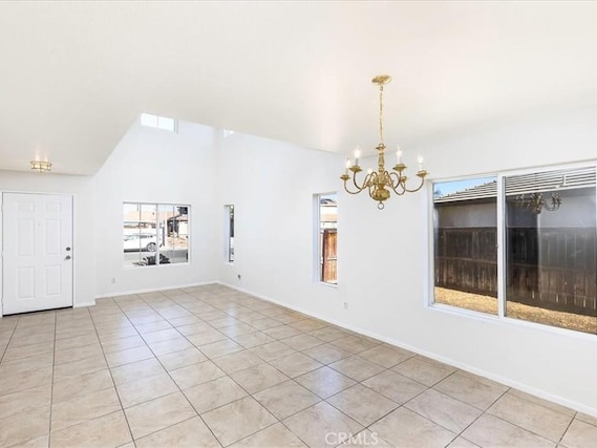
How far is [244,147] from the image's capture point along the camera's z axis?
22.7 feet

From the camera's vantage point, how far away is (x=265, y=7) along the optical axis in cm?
139

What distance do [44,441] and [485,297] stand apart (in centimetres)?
400

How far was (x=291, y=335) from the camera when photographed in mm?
4386

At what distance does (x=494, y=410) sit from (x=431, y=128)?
2507 mm

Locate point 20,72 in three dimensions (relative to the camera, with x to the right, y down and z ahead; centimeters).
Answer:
(-170, -93, 198)

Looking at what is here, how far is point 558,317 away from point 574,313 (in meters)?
0.13

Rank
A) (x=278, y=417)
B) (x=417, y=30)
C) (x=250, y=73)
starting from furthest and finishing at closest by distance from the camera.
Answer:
(x=278, y=417) → (x=250, y=73) → (x=417, y=30)

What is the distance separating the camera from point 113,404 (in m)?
2.70

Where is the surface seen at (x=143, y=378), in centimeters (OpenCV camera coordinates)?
(-152, 151, 317)

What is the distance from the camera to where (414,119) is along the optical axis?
285 cm

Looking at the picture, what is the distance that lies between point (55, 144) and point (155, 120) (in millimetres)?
4440

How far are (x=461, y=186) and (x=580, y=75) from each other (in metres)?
1.64

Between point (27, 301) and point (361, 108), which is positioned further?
point (27, 301)

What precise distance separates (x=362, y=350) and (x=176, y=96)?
3.31 metres

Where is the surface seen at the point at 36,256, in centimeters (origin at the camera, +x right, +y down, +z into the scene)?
(-449, 56, 552)

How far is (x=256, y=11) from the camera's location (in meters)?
1.41

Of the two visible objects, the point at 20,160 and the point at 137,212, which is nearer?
the point at 20,160

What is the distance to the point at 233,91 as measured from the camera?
226 centimetres

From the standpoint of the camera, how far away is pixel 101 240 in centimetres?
651

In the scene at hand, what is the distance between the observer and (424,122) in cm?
293

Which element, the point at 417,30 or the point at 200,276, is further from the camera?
the point at 200,276

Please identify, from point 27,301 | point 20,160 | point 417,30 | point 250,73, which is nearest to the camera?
point 417,30
